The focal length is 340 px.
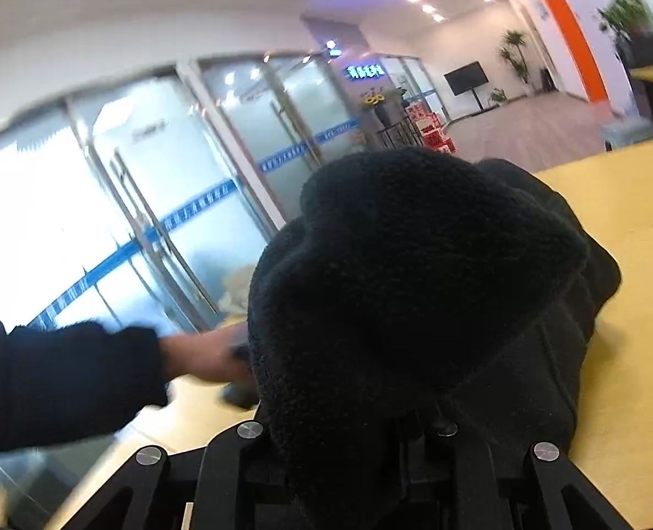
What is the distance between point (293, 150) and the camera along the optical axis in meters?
3.134

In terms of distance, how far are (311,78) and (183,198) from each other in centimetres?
246.3

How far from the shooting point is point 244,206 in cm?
256.5

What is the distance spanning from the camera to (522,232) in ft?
0.218

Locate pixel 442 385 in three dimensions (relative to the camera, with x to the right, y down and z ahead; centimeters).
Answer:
(2.7, 2.8, 7.1)

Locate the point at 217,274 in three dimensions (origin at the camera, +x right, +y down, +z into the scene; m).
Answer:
(-0.750, 0.062, 2.251)

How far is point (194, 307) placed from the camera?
200.3cm

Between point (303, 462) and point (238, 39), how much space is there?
3.704 m

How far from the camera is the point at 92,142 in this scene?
5.568 feet

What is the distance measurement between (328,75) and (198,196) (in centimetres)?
270.5

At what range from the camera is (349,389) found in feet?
0.227

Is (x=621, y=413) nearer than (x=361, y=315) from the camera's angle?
No

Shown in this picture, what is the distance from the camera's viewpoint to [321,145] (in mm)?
3452

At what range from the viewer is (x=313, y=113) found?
11.547ft

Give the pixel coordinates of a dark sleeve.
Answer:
(31, 377)

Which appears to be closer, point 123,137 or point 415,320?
point 415,320

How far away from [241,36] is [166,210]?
7.007 feet

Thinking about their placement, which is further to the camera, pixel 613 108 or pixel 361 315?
pixel 613 108
